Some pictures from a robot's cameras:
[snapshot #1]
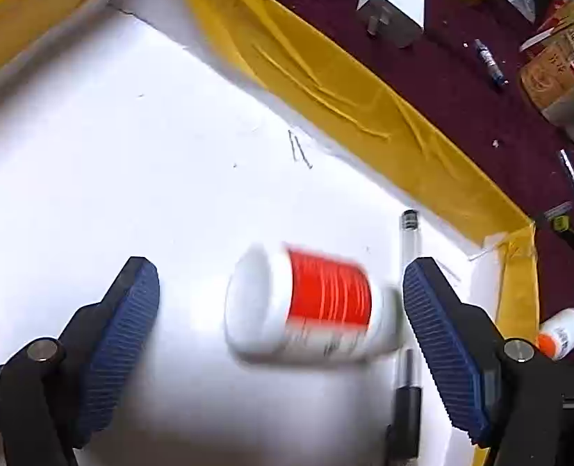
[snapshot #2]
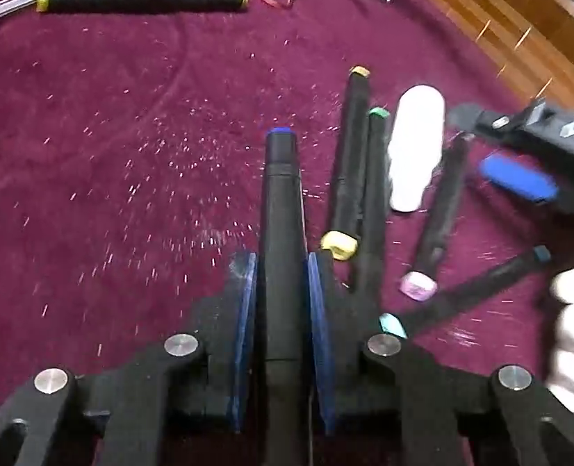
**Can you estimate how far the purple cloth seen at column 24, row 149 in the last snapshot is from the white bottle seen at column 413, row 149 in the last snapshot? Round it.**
In the real scene, the white bottle seen at column 413, row 149 in the last snapshot and the purple cloth seen at column 24, row 149 in the last snapshot are separated by 20cm, point to point.

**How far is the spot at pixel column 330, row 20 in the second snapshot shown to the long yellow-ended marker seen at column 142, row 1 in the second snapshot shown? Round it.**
Taking depth into account, the spot at pixel column 330, row 20 in the second snapshot shown and the long yellow-ended marker seen at column 142, row 1 in the second snapshot shown are 16cm apart.

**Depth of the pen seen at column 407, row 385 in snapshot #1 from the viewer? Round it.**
Measured from the camera, the pen seen at column 407, row 385 in snapshot #1 is 15cm away.

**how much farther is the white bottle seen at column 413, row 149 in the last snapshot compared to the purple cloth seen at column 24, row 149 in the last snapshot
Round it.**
Depth-wise, the white bottle seen at column 413, row 149 in the last snapshot exceeds the purple cloth seen at column 24, row 149 in the last snapshot by 7cm.

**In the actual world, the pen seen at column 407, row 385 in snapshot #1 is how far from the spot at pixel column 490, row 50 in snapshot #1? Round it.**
In the real scene, the pen seen at column 407, row 385 in snapshot #1 and the spot at pixel column 490, row 50 in snapshot #1 are separated by 39cm, point to point.

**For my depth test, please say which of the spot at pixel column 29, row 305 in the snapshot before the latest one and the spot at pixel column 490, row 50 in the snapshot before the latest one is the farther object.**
Between the spot at pixel column 29, row 305 in the snapshot before the latest one and the spot at pixel column 490, row 50 in the snapshot before the latest one, the greater distance from the camera belongs to the spot at pixel column 490, row 50 in the snapshot before the latest one.

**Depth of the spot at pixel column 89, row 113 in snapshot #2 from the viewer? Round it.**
The spot at pixel column 89, row 113 in snapshot #2 appears at a camera distance of 18cm.

